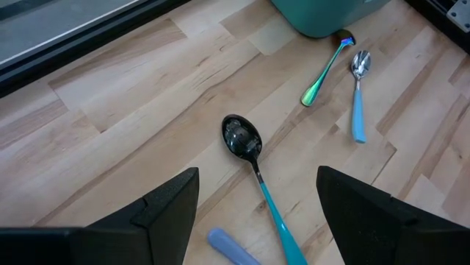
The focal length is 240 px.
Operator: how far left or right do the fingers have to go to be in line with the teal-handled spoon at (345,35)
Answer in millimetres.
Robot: I'd say 160 millimetres right.
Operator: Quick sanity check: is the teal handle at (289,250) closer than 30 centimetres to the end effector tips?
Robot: yes
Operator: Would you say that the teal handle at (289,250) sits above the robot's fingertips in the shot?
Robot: No.
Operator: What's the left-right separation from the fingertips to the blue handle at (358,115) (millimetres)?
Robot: Roughly 155 millimetres right for the blue handle at (358,115).
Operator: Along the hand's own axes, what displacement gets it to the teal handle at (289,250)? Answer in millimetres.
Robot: Measured from the fingertips in the tool frame, the teal handle at (289,250) lies 45 millimetres right, 145 millimetres down and 97 millimetres forward.
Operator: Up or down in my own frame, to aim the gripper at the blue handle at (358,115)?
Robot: To aim directly at the blue handle at (358,115), the end effector must shift, in its own frame, down.
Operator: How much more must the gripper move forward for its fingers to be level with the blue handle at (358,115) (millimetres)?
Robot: 218 millimetres along the approach axis.
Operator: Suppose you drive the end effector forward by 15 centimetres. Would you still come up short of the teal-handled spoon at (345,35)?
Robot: yes
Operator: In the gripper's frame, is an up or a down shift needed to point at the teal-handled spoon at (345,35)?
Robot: For pointing at the teal-handled spoon at (345,35), the required vertical shift in gripper coordinates is up.
